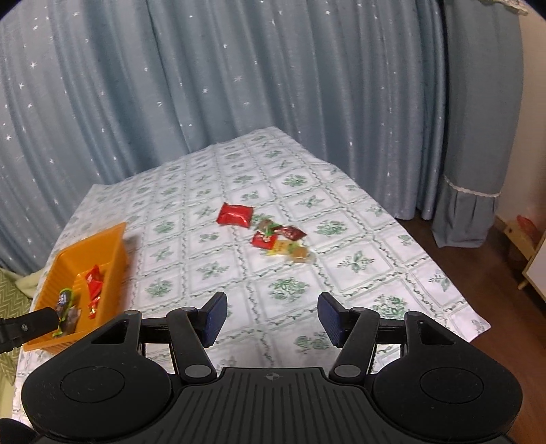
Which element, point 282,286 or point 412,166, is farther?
point 412,166

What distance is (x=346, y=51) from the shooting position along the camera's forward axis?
795mm

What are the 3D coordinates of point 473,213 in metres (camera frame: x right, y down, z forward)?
(1.085, -0.125, 1.054)

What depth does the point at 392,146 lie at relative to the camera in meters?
1.19

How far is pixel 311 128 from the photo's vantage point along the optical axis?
1041 mm

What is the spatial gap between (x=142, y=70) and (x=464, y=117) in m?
1.30

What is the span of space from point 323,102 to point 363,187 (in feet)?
1.79

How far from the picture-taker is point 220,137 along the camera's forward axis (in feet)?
3.12

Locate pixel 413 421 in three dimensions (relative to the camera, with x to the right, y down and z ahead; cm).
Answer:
(2.9, 3.8, 3.6)

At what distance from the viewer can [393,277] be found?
31.6 centimetres

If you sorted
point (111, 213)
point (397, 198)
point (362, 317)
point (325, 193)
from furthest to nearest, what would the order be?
1. point (397, 198)
2. point (111, 213)
3. point (325, 193)
4. point (362, 317)

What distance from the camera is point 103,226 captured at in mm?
605

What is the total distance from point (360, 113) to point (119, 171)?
3.493 ft

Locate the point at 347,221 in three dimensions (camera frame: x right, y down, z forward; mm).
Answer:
(129, -25, 422)

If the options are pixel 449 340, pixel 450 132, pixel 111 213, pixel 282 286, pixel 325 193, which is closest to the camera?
pixel 449 340

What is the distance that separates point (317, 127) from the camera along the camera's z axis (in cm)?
104.3

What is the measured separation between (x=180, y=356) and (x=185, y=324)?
0.02 m

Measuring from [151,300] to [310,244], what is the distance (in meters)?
0.28

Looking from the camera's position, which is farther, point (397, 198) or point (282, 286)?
point (397, 198)

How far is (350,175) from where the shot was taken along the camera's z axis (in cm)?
112.7

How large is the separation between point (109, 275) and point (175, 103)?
2.311ft

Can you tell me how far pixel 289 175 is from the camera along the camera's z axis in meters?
0.57

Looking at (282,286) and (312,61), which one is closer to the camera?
(282,286)
